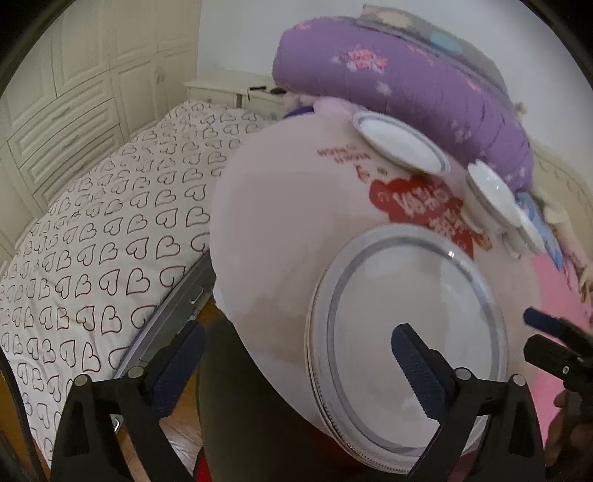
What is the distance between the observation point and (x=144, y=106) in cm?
115.9

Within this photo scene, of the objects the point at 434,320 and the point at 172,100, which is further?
the point at 172,100

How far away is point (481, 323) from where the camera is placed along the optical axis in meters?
0.170

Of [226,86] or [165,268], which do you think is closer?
[165,268]

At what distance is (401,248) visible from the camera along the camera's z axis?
193 millimetres

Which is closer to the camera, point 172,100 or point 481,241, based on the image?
point 481,241

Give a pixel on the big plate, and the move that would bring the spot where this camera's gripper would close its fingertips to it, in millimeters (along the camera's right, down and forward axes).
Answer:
[426, 303], offset (119, 6, 55)

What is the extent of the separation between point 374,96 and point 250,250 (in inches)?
25.67

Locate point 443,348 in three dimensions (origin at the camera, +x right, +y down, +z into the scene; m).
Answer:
(0.131, 0.081, 0.165)

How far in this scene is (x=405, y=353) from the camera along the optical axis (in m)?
0.090

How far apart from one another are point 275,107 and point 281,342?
49.83 inches

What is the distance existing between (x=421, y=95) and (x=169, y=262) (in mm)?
899

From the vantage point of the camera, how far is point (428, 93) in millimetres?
455

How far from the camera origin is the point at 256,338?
0.530 ft

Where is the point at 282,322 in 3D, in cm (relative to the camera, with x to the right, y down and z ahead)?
(-1.1, 4.8, 17.1)

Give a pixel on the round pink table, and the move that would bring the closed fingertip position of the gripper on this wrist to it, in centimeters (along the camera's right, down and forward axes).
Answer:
[282,230], offset (-1.4, -6.2, 8.7)

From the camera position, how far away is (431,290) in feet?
0.624

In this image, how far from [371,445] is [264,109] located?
1.394 m

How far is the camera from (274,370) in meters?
0.151
